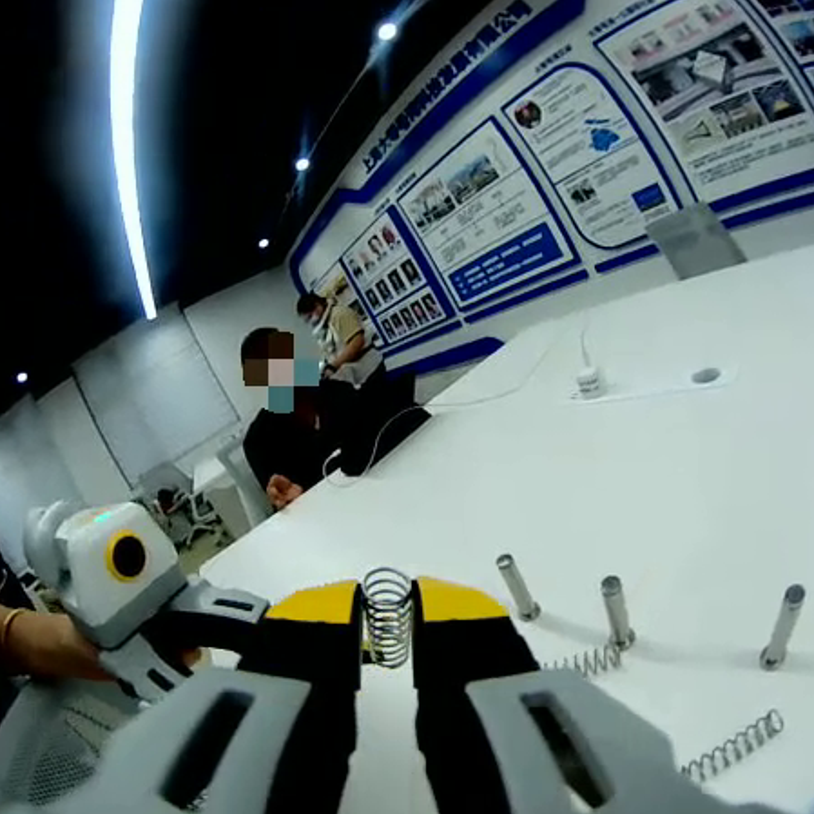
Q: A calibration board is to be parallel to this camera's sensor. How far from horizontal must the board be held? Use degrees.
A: about 79°
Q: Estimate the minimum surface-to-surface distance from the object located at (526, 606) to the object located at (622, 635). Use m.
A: about 0.067 m
